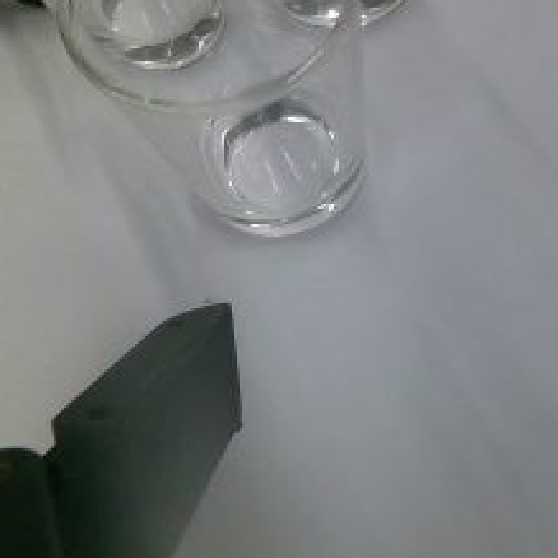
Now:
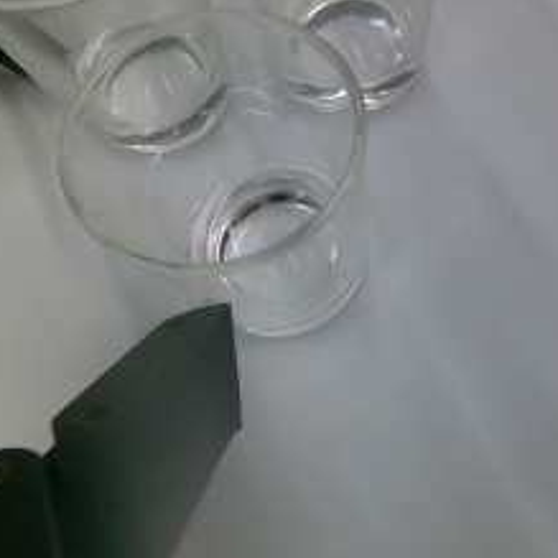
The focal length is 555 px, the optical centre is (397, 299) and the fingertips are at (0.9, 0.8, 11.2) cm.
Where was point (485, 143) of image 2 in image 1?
[479, 51]
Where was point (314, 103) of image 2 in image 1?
[310, 21]
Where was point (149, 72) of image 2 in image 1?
out of view
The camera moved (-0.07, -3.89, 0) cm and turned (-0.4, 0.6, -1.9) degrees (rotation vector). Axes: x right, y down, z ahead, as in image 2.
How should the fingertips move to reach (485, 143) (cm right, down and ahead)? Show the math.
Same point in image 1: (479, 51)
Lens distortion: small
Without the rotation = (479, 51) rotated by (0.4, -0.6, 1.9) degrees = (482, 49)
Parallax in y = 49 − 143 = -94 px
Pixels from centre = 49 − 299 = -250 px
Depth = (focal length × move down − pixels from centre × move ahead) / parallax = (555 × (-3.89) − (-250) × 0) / (-94) = (-2158.95 − 0) / (-94) = -2158.95 / (-94) = 23.0 cm
Right of the camera = (x − centre x) × depth / focal length = (485 − 397) × 23.0 / 555 = 3.6 cm
Down from the camera = (y − centre y) × depth / focal length = (143 − 299) × 23.0 / 555 = -6.5 cm
From the fingertips = (right, down, depth) − fingertips = (3.6, -6.5, 23.0) − (0.9, 0.8, 11.2) = (2.7, -7.3, 11.8) cm
Between the fingers? no
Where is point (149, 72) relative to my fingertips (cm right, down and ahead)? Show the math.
Same point in image 1: out of view, so can't triangulate
Estimated depth ≈ 22.8 cm
Right of the camera = (x − centre x) × depth / focal length = (149 − 397) × 22.8 / 555 = -10.2 cm
Down from the camera = (y − centre y) × depth / focal length = (72 − 299) × 22.8 / 555 = -9.3 cm
From the fingertips = (right, down, depth) − fingertips = (-10.2, -9.3, 22.8) − (0.9, 0.8, 11.2) = (-11.1, -10.1, 11.6) cm
Between the fingers? no
